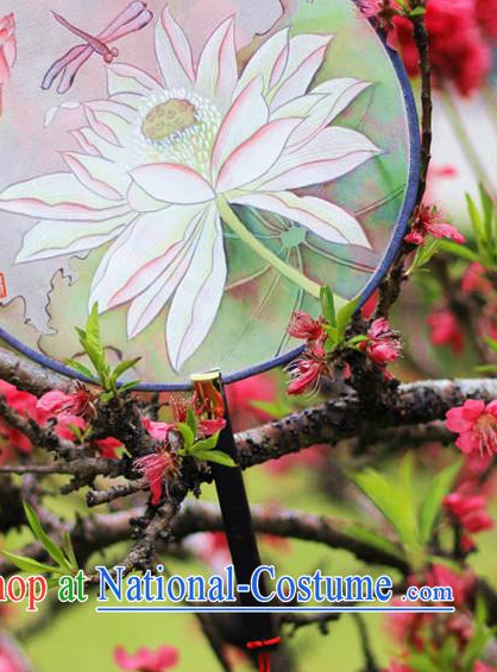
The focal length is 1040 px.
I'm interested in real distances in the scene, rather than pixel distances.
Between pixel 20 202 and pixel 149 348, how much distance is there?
120 mm

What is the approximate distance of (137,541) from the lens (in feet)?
1.79

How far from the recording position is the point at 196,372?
0.62m

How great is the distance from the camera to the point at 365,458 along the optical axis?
0.93 meters

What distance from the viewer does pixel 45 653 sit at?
2.39m

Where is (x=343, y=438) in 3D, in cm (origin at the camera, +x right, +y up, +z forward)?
(6, -7, 66)

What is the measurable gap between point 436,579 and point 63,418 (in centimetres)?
33

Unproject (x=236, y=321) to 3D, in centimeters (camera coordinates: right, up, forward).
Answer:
(-1, 1, 63)

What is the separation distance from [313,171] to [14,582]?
1.18ft

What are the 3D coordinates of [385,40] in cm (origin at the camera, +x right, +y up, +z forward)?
(8, 17, 63)

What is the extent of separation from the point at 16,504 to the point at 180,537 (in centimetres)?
13

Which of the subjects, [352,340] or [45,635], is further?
[45,635]

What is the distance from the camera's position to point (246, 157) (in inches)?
25.0

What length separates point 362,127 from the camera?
25.0 inches

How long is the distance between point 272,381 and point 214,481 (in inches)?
42.6

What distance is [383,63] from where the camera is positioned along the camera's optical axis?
0.63 meters

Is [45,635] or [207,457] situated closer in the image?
[207,457]

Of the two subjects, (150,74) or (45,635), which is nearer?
(150,74)

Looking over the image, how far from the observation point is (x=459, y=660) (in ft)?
1.85

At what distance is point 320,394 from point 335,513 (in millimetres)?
1316

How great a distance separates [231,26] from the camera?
2.12ft
